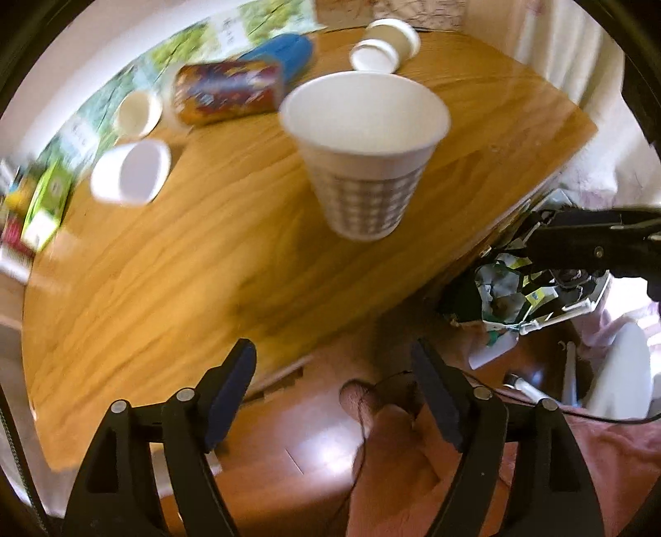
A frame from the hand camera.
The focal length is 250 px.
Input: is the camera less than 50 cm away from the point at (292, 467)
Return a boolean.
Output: false
